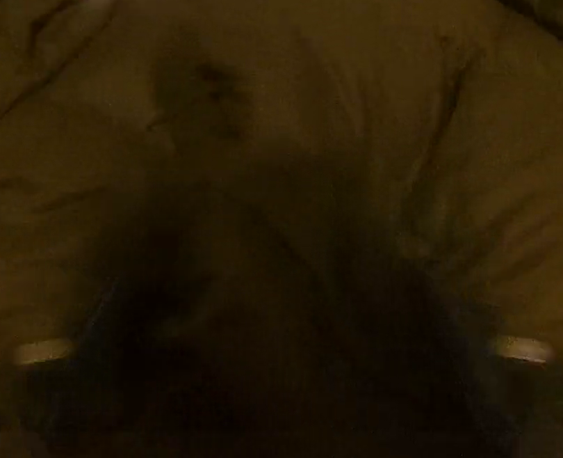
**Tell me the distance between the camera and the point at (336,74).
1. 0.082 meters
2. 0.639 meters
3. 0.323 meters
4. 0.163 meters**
4. 0.163 meters

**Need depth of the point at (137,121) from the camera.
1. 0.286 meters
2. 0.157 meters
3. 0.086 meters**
2. 0.157 meters

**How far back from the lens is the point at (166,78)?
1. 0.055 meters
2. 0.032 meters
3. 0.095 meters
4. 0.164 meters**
4. 0.164 meters

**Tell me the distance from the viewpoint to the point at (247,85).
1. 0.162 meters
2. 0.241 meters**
1. 0.162 meters

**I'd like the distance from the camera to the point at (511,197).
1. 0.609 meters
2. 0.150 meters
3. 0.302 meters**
2. 0.150 meters

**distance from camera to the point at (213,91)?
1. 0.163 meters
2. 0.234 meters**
1. 0.163 meters

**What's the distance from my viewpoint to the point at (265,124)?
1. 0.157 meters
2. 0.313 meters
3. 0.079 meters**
1. 0.157 meters

